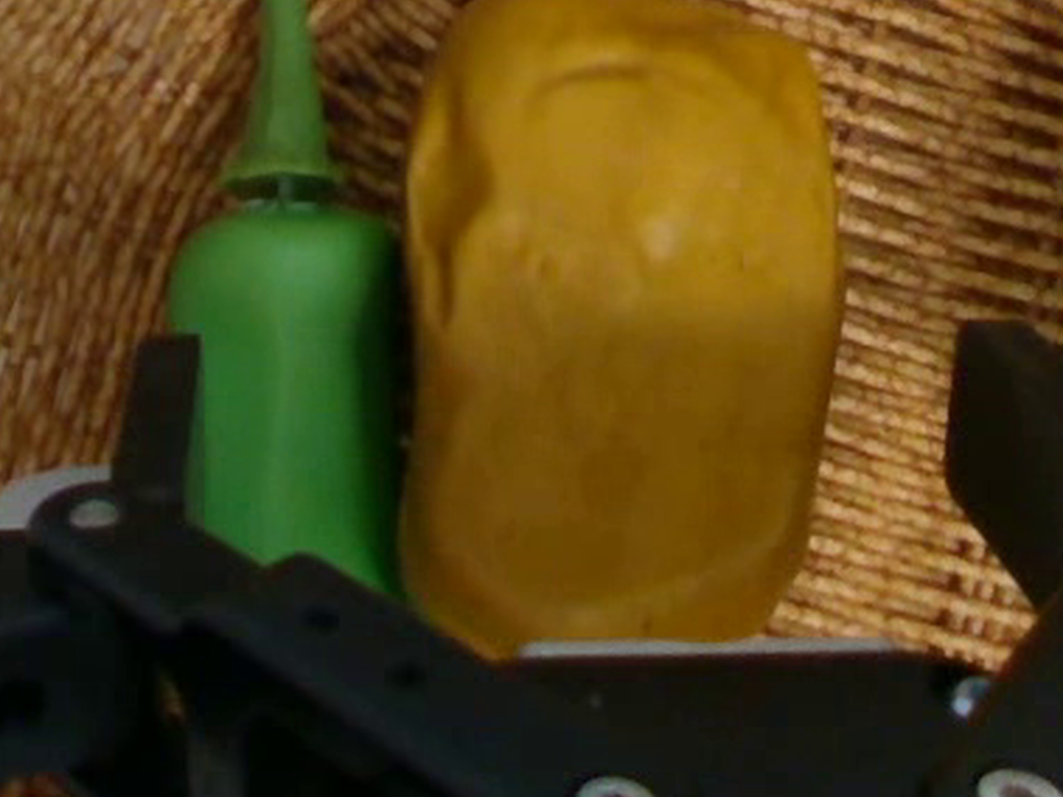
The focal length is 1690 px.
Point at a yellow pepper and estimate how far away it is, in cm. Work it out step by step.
Pixel: (624, 304)
Edge pixels: (414, 312), (840, 319)
Size in pixels = √((840 - 414)² + (319 - 312)²) = 426 px
Actual size ≈ 5.0 cm
Distance = focal length × actual size / size in pixels = 1690 × 5.0 / 426 = 19.8 cm
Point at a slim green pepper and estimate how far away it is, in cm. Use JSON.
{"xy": [290, 360], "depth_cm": 21.8}
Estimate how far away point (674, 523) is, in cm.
19.7
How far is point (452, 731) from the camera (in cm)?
10.1
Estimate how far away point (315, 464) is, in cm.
21.6
